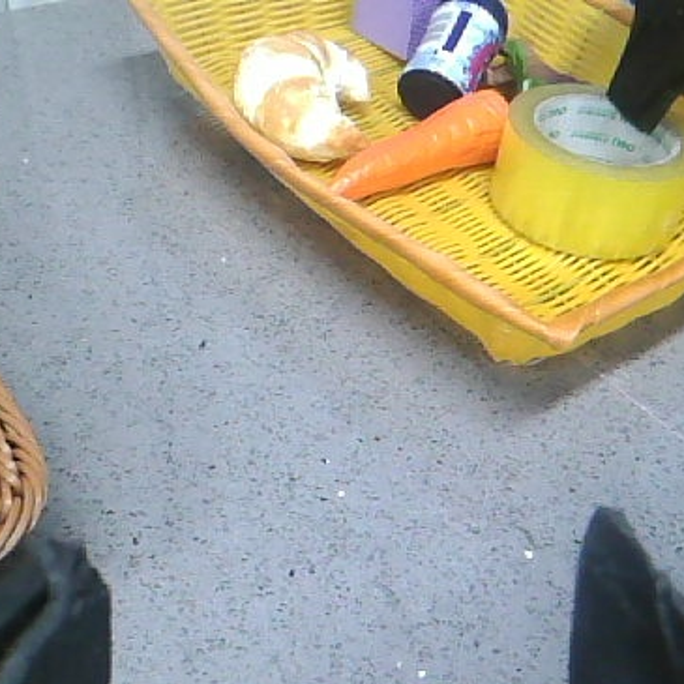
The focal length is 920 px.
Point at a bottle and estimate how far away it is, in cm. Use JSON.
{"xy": [446, 32], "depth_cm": 56.9}
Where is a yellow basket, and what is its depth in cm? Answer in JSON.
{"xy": [514, 319], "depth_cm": 38.6}
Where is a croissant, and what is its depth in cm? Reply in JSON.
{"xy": [298, 96], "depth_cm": 51.5}
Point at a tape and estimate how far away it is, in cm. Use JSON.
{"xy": [600, 169], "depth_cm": 47.1}
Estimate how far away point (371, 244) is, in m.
0.443
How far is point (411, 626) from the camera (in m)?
0.341
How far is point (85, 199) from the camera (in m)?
0.514
